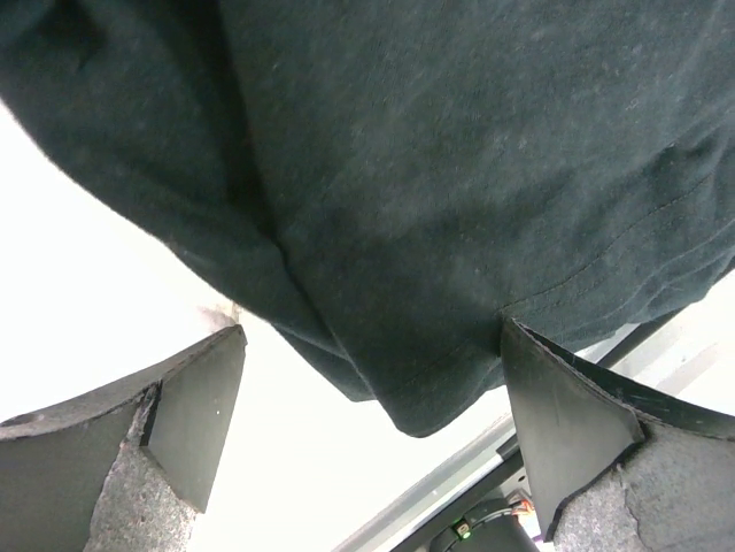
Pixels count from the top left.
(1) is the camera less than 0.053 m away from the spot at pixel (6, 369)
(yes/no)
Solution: No.
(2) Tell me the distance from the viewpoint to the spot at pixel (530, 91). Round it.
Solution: Approx. 0.11 m.
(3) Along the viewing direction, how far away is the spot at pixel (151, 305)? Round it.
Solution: Approx. 0.13 m.
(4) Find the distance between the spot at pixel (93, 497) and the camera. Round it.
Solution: Approx. 0.07 m.
